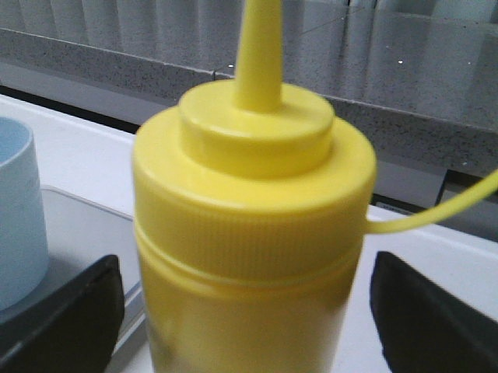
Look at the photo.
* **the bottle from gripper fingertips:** 2 inches.
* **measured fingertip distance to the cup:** 5 inches.
